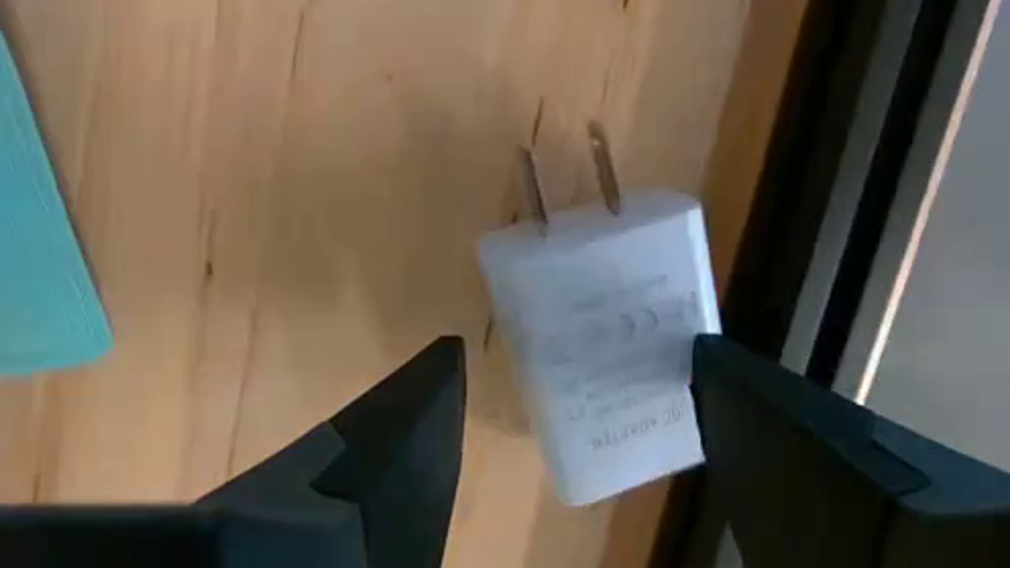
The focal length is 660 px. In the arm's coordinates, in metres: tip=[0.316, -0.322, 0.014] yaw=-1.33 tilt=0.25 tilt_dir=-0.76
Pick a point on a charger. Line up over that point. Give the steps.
Charger: at (605, 353)
Where the gripper would land: (585, 365)
Error right in the image ≈ 0.002 m
Error up in the image ≈ 0.004 m
Image right, in the arm's axes = (cos(yaw), sin(yaw)) = (cos(-1.33), sin(-1.33)) = (0.238, -0.971)
Image up, in the arm's axes = (-sin(yaw), cos(yaw)) = (0.971, 0.238)
Move = error right × image right + error up × image up = 0.002 × (0.238, -0.971) + 0.004 × (0.971, 0.238) = (0.004, -0.001) m
Goal = tip + move = (0.316, -0.322) + (0.004, -0.001) = (0.320, -0.323) m
Length of the move = √(0.004² + (-0.001)²) = 0.004 m
Lined up before the move (within 0.02 m)? 0.004 < 0.02, so yes
